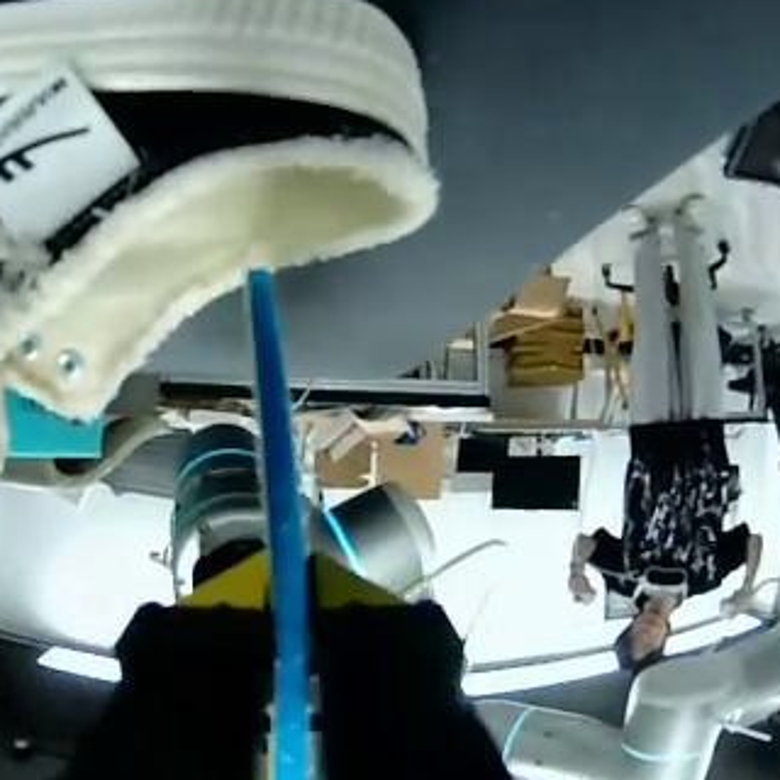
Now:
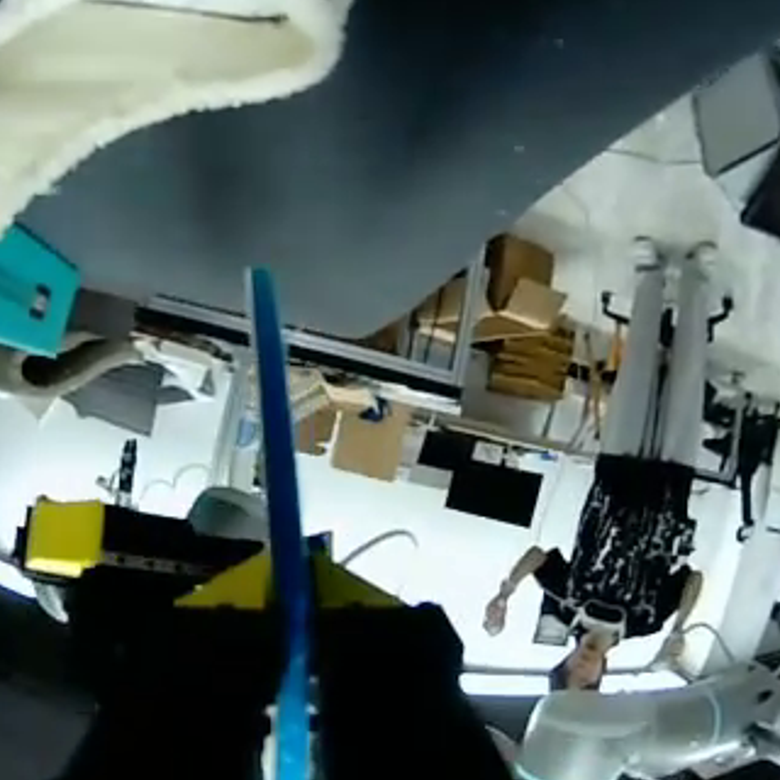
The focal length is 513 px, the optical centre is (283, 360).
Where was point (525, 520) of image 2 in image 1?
[572, 503]
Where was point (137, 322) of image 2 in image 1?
[162, 397]
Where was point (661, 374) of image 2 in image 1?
[675, 332]
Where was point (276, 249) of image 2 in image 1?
[316, 324]
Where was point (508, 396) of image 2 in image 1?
[531, 387]
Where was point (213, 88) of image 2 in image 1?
[299, 248]
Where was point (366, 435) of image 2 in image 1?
[406, 458]
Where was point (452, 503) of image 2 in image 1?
[498, 503]
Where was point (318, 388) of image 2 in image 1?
[351, 425]
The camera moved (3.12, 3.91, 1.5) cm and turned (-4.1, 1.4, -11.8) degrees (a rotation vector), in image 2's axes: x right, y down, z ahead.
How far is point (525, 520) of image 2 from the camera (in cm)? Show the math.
In image 1: (572, 503)
Lens distortion: too large to triangulate
Estimated depth ≈ 289.5 cm
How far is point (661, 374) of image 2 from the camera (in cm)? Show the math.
In image 1: (675, 332)
Lens distortion: too large to triangulate
Estimated depth ≈ 138.2 cm
